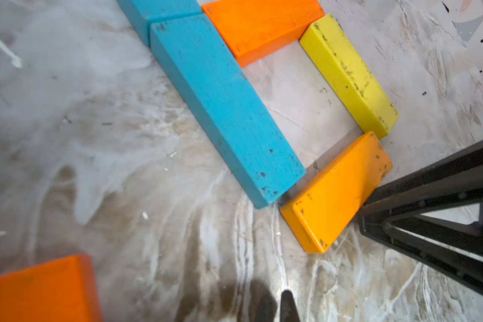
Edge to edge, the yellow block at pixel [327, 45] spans 1.2 inches.
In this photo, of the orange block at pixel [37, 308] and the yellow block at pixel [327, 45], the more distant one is the yellow block.
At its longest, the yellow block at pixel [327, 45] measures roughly 3.4 inches.
